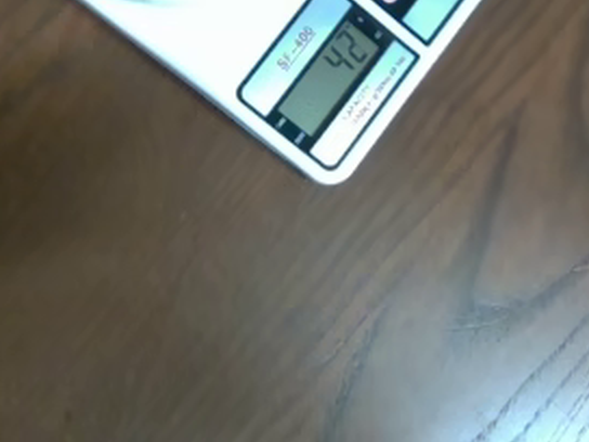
<question>What's the distance to the surface at column 237, row 397 from the camera position? In cm, please. Format: JSON</question>
<answer>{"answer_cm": 31.2}</answer>
<question>distance the surface at column 237, row 16 and the surface at column 503, row 352
In cm, please. Format: JSON</question>
<answer>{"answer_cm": 19.2}</answer>
<question>Tell me the distance from the camera to the surface at column 258, row 378. In cm, please. Format: JSON</question>
<answer>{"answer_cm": 31.4}</answer>
<question>Estimate the real-world distance between the surface at column 538, row 31 and the surface at column 542, row 213. In cm, please. Format: JSON</question>
<answer>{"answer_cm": 8.8}</answer>
